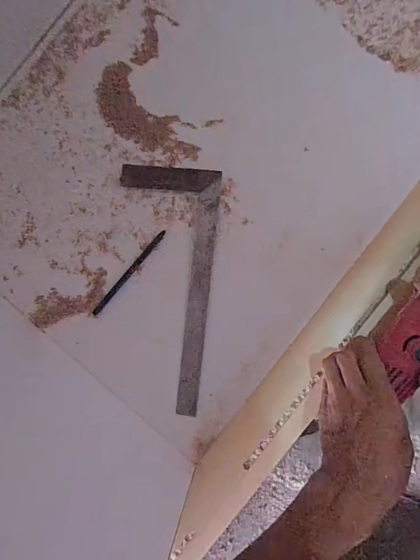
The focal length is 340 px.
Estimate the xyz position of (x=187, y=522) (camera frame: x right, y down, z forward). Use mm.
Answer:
(-27, 288, 401)

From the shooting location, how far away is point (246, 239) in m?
0.416

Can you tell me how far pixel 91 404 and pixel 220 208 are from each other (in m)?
0.291

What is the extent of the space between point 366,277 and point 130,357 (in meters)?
0.303

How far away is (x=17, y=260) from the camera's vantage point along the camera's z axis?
44.7 cm

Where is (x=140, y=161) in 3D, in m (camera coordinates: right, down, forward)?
(-0.089, -0.152, 0.434)

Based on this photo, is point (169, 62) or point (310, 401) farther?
point (169, 62)

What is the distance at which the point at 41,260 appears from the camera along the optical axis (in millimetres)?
440

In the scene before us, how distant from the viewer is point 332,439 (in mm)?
317

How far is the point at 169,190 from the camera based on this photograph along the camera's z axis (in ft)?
1.407

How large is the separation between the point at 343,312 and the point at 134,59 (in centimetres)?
42.2

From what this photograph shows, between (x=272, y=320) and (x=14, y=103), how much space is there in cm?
45.5

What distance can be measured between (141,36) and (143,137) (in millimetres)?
140

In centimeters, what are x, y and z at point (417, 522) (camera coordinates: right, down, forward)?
(22.2, 25.9, 36.0)

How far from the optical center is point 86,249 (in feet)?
1.429

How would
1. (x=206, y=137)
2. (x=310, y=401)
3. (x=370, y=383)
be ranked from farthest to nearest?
(x=206, y=137), (x=310, y=401), (x=370, y=383)

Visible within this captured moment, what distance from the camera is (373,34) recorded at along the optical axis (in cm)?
41.6

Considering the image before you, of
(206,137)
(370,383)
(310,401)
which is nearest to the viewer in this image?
(370,383)

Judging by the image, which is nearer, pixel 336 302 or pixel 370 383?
pixel 370 383

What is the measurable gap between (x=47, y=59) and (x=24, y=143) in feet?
0.402

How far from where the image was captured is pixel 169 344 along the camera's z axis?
16.26 inches

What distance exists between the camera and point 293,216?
41.4 centimetres
